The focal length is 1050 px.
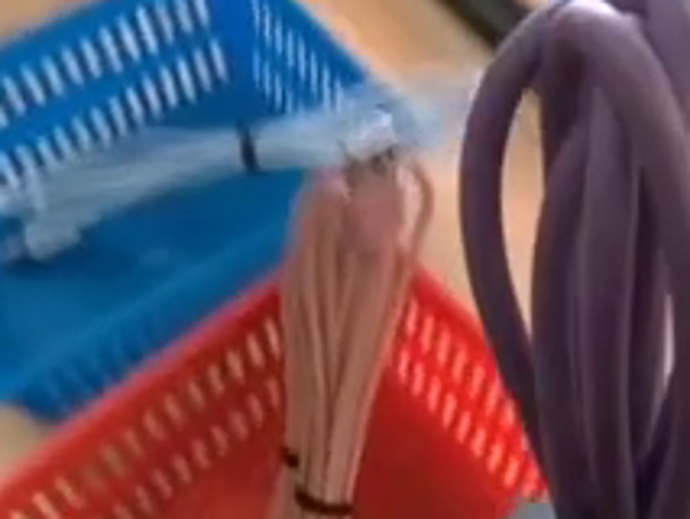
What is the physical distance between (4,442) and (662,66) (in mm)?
307

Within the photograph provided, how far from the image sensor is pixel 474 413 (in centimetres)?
31.1

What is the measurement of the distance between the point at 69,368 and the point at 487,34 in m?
0.215

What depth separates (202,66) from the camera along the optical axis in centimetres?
39.9

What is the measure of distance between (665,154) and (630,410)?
2.2cm

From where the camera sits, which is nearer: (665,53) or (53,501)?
(665,53)

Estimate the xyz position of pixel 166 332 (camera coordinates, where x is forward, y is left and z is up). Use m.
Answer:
(0.316, 0.050, -0.022)

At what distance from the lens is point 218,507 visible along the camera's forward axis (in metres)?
0.328

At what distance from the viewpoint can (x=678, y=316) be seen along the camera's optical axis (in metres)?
0.081

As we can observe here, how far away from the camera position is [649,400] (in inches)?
3.36

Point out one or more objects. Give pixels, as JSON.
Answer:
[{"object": "coiled purple cable", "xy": [633, 264]}]

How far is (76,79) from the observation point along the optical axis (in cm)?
37.8

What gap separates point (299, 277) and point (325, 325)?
14 millimetres

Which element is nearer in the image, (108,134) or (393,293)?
(393,293)

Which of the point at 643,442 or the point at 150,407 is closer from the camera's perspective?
the point at 643,442

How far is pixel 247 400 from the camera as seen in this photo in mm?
321

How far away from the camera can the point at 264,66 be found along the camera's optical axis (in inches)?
15.69

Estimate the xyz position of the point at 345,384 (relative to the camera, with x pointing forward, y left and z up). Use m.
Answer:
(0.272, -0.001, -0.032)
